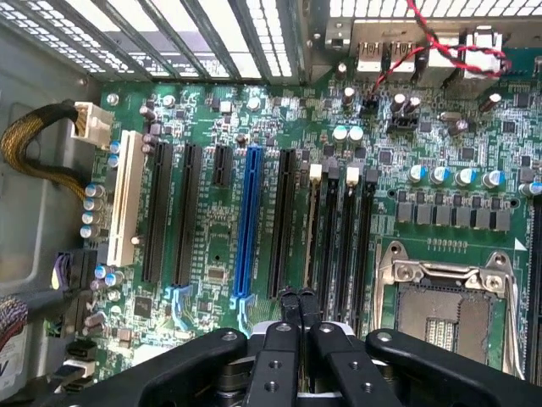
Prompt: depth from camera for pixel (x=264, y=393)
Give it in mm. Just the number.
Response: 73

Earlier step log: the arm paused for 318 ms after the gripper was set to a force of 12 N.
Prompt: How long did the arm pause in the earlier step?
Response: The arm paused for 318 ms.

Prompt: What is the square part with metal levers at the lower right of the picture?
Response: A processor socket

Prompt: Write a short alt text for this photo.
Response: A black robot gripper reaches over a green computer motherboard inside an open metal case.

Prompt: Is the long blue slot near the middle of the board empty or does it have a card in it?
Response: The blue slot is empty, with no card plugged into it.

Prompt: Depth of pixel (x=448, y=385) from the viewer in mm? Just the number.
Response: 83

Prompt: Give me the depth of the motherboard at (x=254, y=212). Give it in mm. Just the number.
Response: 202

